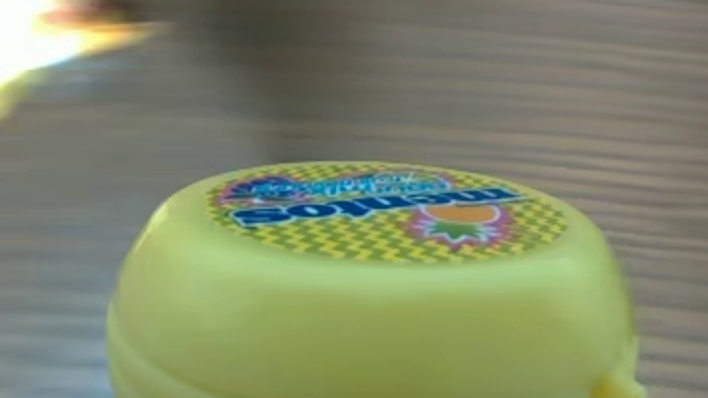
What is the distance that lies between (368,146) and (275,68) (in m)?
0.04

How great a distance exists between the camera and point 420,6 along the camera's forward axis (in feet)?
0.79

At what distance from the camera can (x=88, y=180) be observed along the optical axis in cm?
23.0

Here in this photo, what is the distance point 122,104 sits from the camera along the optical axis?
0.754ft

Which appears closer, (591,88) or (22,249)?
(22,249)

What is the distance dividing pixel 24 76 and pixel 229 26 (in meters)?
0.07

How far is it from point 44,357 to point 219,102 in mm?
114

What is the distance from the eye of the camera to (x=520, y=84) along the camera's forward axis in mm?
246

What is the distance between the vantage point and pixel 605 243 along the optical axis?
0.25m

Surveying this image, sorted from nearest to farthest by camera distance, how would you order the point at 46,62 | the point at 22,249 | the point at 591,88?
the point at 46,62
the point at 22,249
the point at 591,88

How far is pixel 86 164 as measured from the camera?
23.0 cm

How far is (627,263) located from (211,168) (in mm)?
166

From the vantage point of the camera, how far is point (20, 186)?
22.8 cm

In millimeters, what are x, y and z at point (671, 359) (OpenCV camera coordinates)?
(131, 66, 262)

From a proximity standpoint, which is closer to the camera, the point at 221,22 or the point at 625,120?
the point at 221,22

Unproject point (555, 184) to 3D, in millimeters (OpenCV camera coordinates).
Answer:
(78, -6, 252)

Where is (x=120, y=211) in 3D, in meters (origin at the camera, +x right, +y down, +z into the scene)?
(-0.084, 0.005, 0.232)

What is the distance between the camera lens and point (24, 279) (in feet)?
0.76

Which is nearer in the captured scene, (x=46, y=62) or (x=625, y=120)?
(x=46, y=62)

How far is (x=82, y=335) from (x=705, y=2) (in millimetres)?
267

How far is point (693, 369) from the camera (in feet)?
0.87

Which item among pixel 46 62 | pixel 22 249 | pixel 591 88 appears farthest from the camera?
pixel 591 88
